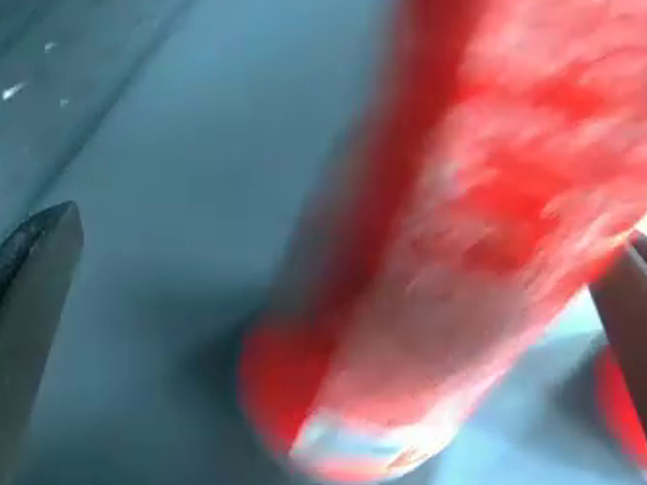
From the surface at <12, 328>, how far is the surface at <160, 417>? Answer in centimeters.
Close to 9.0 cm.

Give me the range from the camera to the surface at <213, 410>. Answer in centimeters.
Close to 17.8 cm.

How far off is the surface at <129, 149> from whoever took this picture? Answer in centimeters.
Approximately 23.4 cm.

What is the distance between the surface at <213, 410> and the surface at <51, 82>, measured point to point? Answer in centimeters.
My estimate is 11.6 cm.

